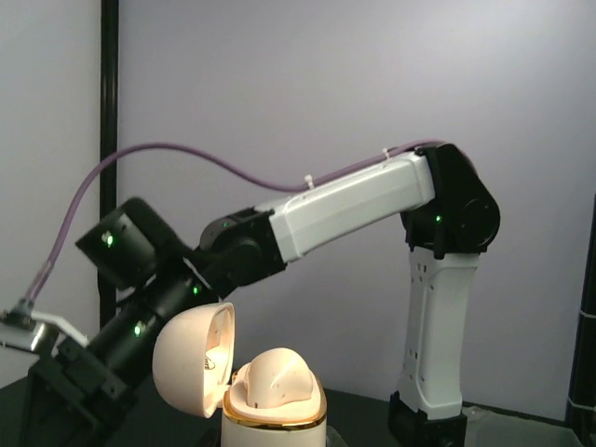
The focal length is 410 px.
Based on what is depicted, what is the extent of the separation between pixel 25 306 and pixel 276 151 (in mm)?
611

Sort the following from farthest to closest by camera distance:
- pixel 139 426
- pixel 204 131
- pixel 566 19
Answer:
pixel 204 131 → pixel 566 19 → pixel 139 426

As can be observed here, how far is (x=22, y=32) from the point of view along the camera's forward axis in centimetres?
72.2

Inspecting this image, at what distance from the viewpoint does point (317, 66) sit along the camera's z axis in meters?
0.82

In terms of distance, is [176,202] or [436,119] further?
[176,202]

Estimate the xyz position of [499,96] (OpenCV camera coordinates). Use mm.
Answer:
(354, -224, 735)

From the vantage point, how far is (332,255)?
2.758 feet

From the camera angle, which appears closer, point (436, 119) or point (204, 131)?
point (436, 119)

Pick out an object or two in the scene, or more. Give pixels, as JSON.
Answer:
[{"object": "case", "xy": [273, 414]}, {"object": "rounded beige hump", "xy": [282, 372]}]

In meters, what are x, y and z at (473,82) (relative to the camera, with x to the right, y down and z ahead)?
(0.312, -0.252, 0.744)

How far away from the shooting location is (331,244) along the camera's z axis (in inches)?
33.09

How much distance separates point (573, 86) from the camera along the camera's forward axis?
70.3 centimetres

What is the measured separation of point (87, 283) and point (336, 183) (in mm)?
786

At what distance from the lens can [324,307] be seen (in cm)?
85.4

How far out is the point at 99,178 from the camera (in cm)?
94.4

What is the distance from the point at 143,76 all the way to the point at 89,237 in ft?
2.39

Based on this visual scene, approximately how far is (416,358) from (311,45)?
0.63 m

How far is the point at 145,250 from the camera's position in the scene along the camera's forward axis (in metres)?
0.33
